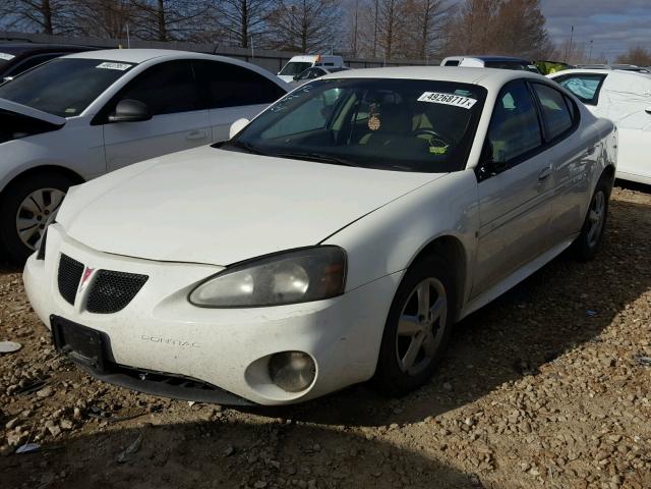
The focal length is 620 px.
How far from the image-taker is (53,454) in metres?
2.42

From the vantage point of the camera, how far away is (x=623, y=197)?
749 centimetres

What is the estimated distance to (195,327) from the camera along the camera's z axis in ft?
7.34

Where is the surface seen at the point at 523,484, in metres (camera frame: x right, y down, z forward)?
(0.75, 0.91, 2.34)

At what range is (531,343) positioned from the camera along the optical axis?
3.53 m

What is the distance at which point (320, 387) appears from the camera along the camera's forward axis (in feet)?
7.70

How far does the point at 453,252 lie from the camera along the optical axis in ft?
9.81

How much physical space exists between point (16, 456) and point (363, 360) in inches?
55.1

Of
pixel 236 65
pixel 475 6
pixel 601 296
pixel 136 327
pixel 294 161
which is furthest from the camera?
pixel 475 6

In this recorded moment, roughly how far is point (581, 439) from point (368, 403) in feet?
3.01

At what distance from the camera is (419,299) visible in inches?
109

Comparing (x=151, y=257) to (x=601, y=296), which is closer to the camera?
(x=151, y=257)

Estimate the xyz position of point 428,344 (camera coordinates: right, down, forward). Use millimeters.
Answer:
(491, 476, 2934)

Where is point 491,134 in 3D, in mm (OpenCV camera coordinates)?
(902, -593, 3348)

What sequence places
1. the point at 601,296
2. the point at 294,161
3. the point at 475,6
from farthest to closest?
the point at 475,6 > the point at 601,296 > the point at 294,161

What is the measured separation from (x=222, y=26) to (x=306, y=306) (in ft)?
144

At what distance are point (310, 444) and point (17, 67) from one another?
25.3ft

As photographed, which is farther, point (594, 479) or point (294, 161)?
point (294, 161)

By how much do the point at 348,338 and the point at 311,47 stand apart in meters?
48.0

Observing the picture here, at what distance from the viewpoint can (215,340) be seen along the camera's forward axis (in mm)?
2238

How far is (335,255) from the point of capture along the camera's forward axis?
2.34 meters

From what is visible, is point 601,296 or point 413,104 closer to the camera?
point 413,104

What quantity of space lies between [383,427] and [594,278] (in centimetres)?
268
